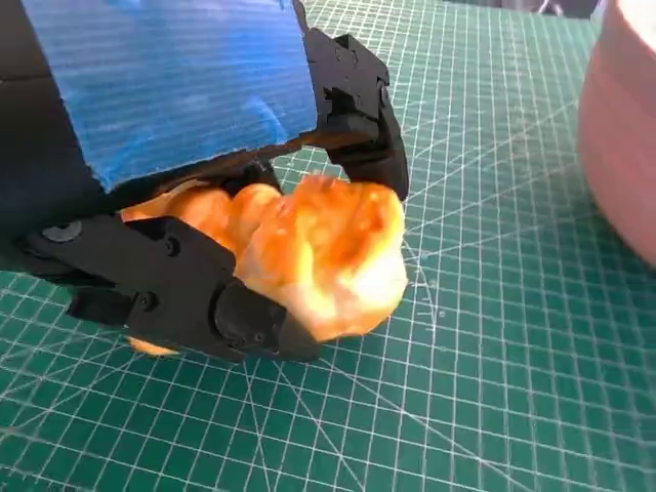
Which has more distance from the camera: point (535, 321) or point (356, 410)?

Point (535, 321)

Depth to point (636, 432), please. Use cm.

Approximately 14.7 centimeters

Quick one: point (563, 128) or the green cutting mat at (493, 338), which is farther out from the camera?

Point (563, 128)

